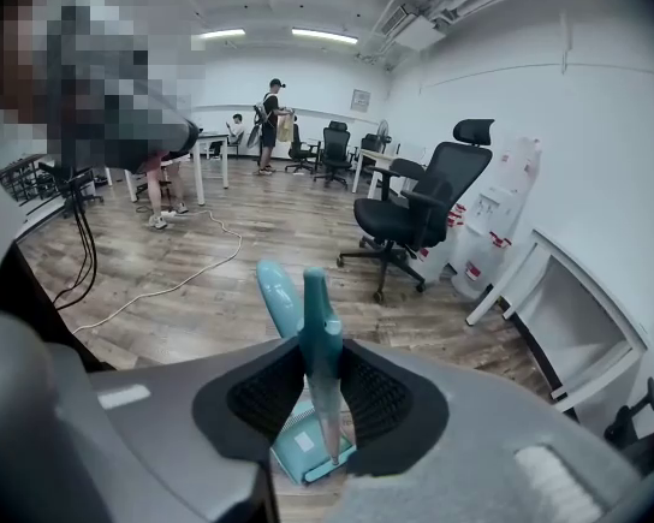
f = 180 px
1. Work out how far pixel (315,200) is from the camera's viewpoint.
approx. 233.8 centimetres
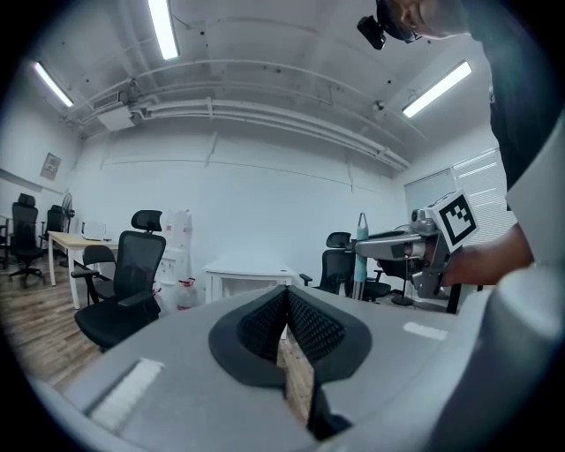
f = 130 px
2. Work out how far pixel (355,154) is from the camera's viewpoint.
approx. 232.9 centimetres
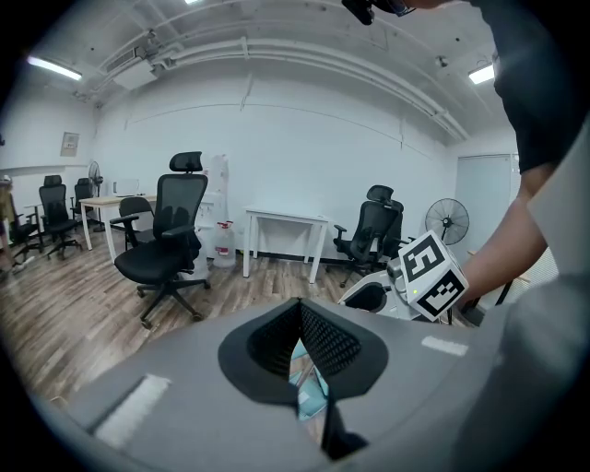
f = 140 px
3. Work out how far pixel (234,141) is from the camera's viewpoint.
approx. 150.0 centimetres
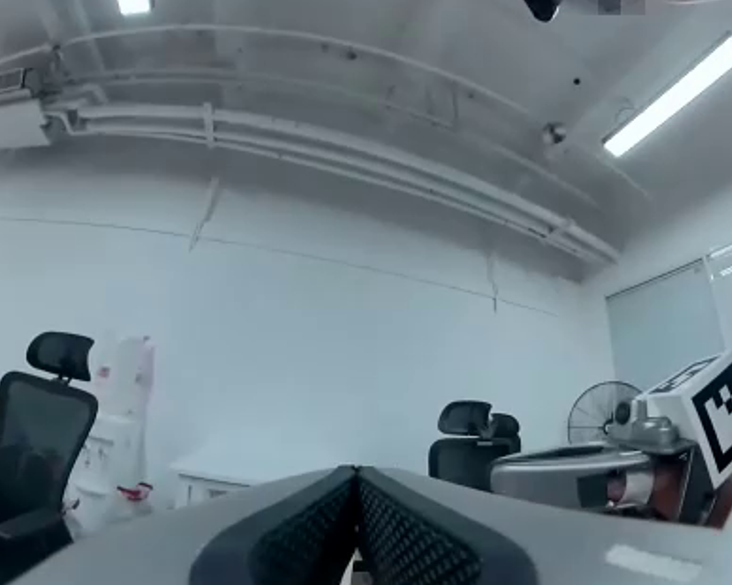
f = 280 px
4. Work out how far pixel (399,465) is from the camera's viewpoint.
approx. 162.0 centimetres
